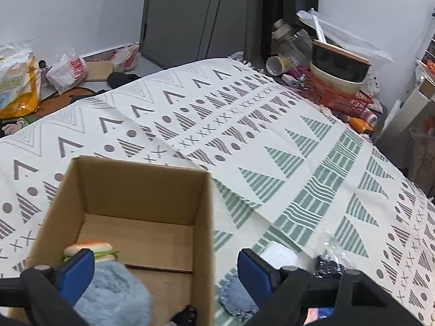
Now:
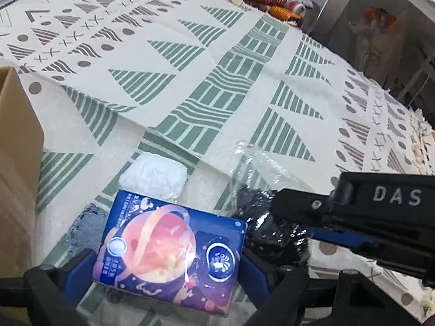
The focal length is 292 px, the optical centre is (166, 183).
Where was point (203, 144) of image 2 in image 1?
[303, 239]
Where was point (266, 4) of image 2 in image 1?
[348, 114]
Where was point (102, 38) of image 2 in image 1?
[231, 137]
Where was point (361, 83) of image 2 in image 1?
[410, 194]
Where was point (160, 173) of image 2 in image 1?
[283, 256]
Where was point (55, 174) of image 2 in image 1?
hidden
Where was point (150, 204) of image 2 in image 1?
hidden
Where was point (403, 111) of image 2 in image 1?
out of view
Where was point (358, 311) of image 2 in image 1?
on the gripper
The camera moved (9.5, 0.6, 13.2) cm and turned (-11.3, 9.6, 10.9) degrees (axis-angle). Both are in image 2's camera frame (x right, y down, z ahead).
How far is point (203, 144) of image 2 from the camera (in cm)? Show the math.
Same point in image 1: (303, 239)
Lens distortion: too large to triangulate
Estimated depth ~ 26.3 cm
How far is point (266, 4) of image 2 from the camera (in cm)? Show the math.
Same point in image 1: (348, 114)
Lens distortion: too large to triangulate
Estimated depth ~ 52.8 cm
